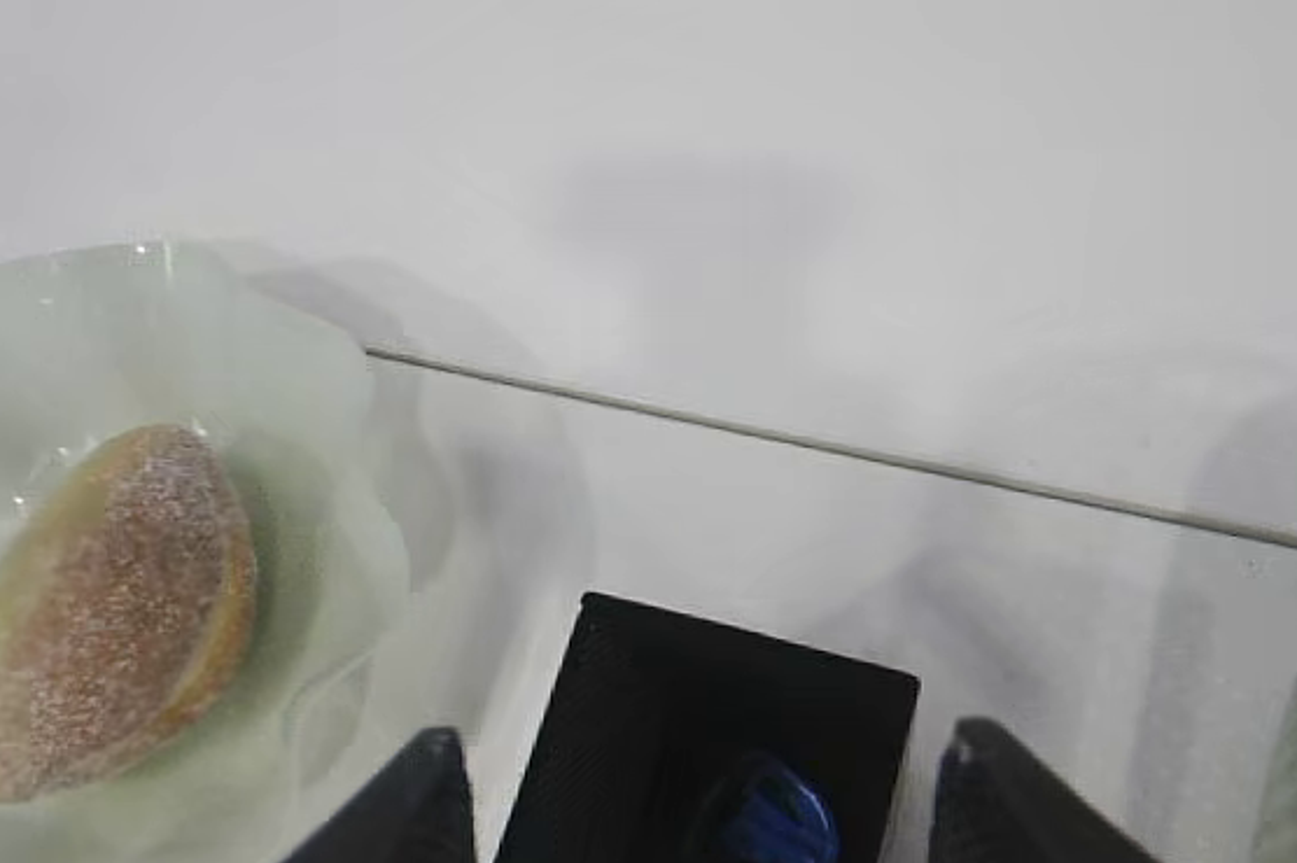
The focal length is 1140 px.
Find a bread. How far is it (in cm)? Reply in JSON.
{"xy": [101, 605], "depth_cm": 30.7}
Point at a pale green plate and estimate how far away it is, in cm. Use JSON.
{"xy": [355, 502], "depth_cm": 32.8}
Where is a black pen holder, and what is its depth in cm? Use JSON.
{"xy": [705, 815], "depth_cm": 30.7}
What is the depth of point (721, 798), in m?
0.309
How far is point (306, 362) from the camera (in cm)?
34.4
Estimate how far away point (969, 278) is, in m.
0.376
